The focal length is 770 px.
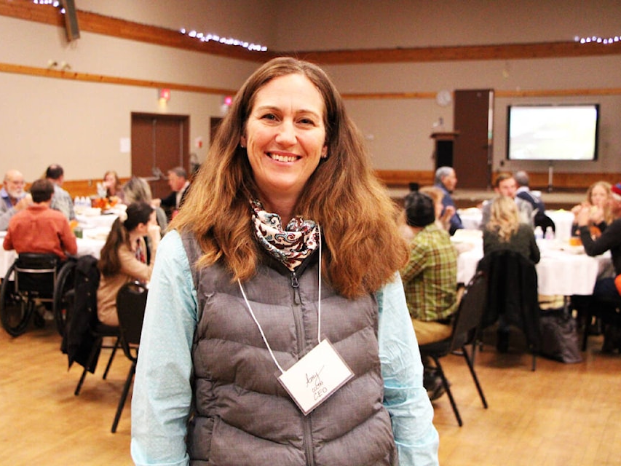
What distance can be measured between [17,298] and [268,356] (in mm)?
5895

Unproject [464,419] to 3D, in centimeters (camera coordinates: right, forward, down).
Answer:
(91, 459, 110)

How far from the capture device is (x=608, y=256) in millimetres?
6142

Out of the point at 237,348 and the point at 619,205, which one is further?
the point at 619,205

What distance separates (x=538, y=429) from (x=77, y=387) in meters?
2.83

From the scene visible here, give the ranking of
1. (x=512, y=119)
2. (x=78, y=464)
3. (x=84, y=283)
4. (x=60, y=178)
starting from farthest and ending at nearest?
(x=512, y=119)
(x=60, y=178)
(x=84, y=283)
(x=78, y=464)

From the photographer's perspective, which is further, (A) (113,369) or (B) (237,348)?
(A) (113,369)

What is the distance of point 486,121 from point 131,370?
12.9 meters

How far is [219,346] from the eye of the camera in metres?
1.38

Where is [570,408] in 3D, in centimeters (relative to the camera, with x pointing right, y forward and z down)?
(160, 478, 108)

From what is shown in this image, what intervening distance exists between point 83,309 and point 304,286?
3513 mm

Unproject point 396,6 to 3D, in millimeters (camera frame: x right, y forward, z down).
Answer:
(1820, 16433, -4808)

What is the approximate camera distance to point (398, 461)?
1.52 m

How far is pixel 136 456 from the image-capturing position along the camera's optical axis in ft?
4.57

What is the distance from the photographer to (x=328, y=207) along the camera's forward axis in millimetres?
1548

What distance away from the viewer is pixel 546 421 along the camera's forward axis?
15.0 ft

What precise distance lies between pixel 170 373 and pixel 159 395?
0.05m

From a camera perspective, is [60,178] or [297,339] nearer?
[297,339]

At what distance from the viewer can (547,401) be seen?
16.2 feet

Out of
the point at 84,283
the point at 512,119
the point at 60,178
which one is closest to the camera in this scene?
the point at 84,283

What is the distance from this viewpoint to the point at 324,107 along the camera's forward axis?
152 centimetres

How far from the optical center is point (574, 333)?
5856mm

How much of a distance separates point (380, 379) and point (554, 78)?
595 inches
